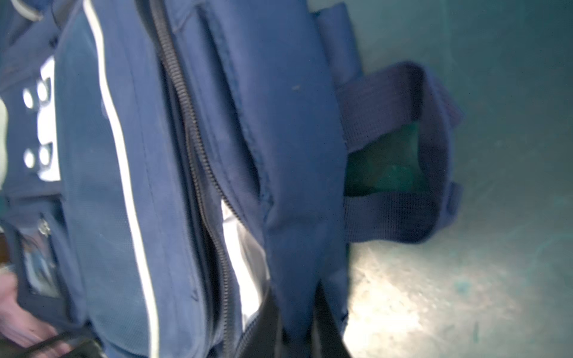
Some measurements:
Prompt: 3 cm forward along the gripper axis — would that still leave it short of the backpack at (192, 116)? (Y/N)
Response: N.

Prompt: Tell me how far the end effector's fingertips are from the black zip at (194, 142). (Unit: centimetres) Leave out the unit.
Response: 7.5

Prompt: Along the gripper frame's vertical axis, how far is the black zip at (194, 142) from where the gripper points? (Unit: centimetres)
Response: 6.1 up

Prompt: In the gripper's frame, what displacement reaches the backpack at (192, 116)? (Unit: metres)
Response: 0.038 to the left; 0.071 up; 0.018 forward

